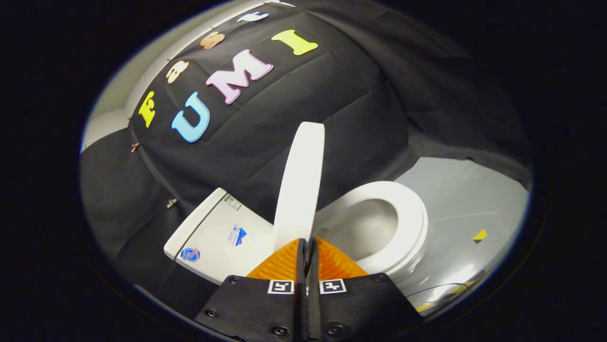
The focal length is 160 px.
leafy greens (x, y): Can't see any leafy greens.
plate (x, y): Can't see any plate.
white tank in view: Yes.
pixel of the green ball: Not in view.
